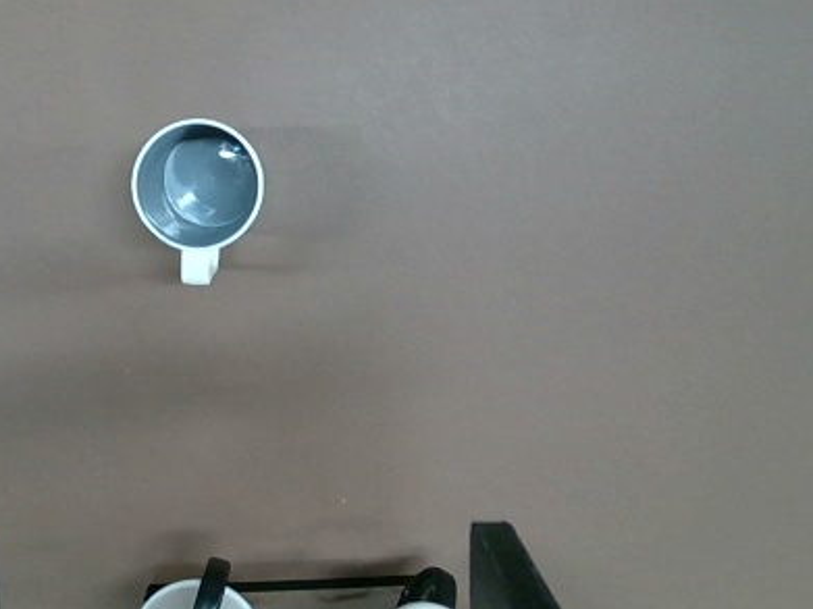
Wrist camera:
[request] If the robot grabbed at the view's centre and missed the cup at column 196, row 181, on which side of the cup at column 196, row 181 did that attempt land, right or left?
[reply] right
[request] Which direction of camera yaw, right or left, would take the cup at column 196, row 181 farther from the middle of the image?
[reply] right
